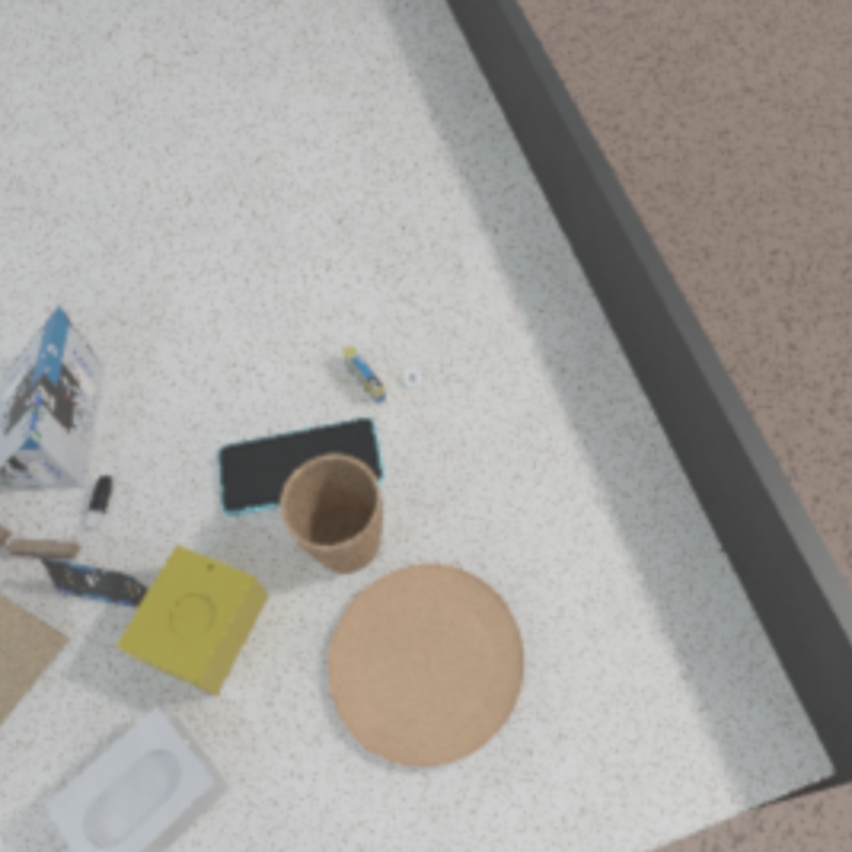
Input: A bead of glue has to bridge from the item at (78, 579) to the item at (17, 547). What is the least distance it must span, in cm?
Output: 1.6 cm
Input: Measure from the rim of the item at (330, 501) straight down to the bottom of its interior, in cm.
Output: 9.3 cm
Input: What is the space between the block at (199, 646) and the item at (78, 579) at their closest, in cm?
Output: 2.0 cm
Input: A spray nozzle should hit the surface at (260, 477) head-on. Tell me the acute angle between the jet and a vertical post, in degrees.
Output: 0 deg
